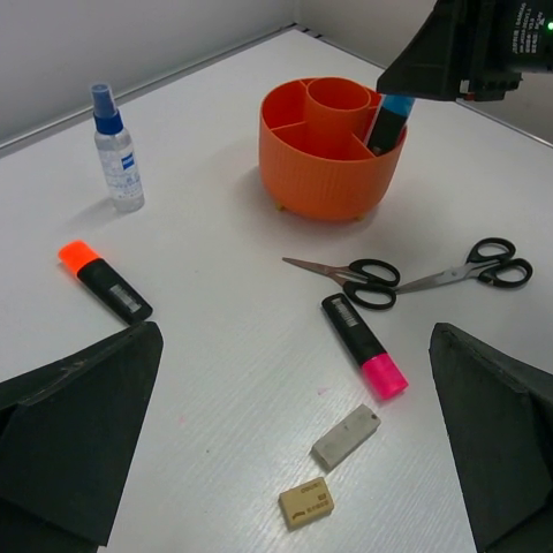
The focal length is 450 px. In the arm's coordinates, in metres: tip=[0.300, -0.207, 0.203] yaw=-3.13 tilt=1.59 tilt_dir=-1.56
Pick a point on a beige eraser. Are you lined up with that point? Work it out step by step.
Beige eraser: pixel (307, 502)
Spot straight below the gripper: (272, 503)
Gap right in the picture ≈ 0.023 m
Gap up in the picture ≈ -0.001 m
Picture right, in the arm's axes = (cos(yaw), sin(yaw)) = (cos(-3.13), sin(-3.13)) = (-1.000, -0.012)
Picture up, in the arm's axes = (-sin(yaw), cos(yaw)) = (0.012, -1.000)
Move = gap right × picture right + gap up × picture up = 0.023 × (-1.000, -0.012) + (-0.001) × (0.012, -1.000) = (-0.023, 0.001) m
Target = tip + move = (0.300, -0.207) + (-0.023, 0.001) = (0.277, -0.206) m
Distance to move = √((-0.023)² + 0.001²) = 0.023 m
Lined up (within 0.02 m)? 0.023 ≥ 0.02, so no
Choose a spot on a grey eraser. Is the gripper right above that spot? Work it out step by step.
Grey eraser: pixel (346, 436)
Spot straight below the gripper: (272, 503)
Gap right in the picture ≈ 0.052 m
Gap up in the picture ≈ 0.045 m
Picture right, in the arm's axes = (cos(yaw), sin(yaw)) = (cos(-3.13), sin(-3.13)) = (-1.000, -0.012)
Picture up, in the arm's axes = (-sin(yaw), cos(yaw)) = (0.012, -1.000)
Move = gap right × picture right + gap up × picture up = 0.052 × (-1.000, -0.012) + 0.045 × (0.012, -1.000) = (-0.051, -0.046) m
Target = tip + move = (0.300, -0.207) + (-0.051, -0.046) = (0.249, -0.253) m
Distance to move = √((-0.051)² + (-0.046)²) = 0.069 m
Lined up (within 0.02 m)? 0.069 ≥ 0.02, so no
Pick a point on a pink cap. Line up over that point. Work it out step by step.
Pink cap: pixel (384, 376)
Spot straight below the gripper: (272, 503)
Gap right in the picture ≈ 0.084 m
Gap up in the picture ≈ 0.094 m
Picture right, in the arm's axes = (cos(yaw), sin(yaw)) = (cos(-3.13), sin(-3.13)) = (-1.000, -0.012)
Picture up, in the arm's axes = (-sin(yaw), cos(yaw)) = (0.012, -1.000)
Move = gap right × picture right + gap up × picture up = 0.084 × (-1.000, -0.012) + 0.094 × (0.012, -1.000) = (-0.083, -0.095) m
Target = tip + move = (0.300, -0.207) + (-0.083, -0.095) = (0.217, -0.302) m
Distance to move = √((-0.083)² + (-0.095)²) = 0.126 m
Lined up before moving (within 0.02 m)? 0.126 ≥ 0.02, so no
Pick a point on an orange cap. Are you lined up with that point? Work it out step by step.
Orange cap: pixel (78, 256)
Spot straight below the gripper: (272, 503)
Gap right in the picture ≈ -0.184 m
Gap up in the picture ≈ 0.192 m
Picture right, in the arm's axes = (cos(yaw), sin(yaw)) = (cos(-3.13), sin(-3.13)) = (-1.000, -0.012)
Picture up, in the arm's axes = (-sin(yaw), cos(yaw)) = (0.012, -1.000)
Move = gap right × picture right + gap up × picture up = -0.184 × (-1.000, -0.012) + 0.192 × (0.012, -1.000) = (0.186, -0.190) m
Target = tip + move = (0.300, -0.207) + (0.186, -0.190) = (0.486, -0.397) m
Distance to move = √(0.186² + (-0.190)²) = 0.266 m
Lined up (within 0.02 m)? 0.266 ≥ 0.02, so no
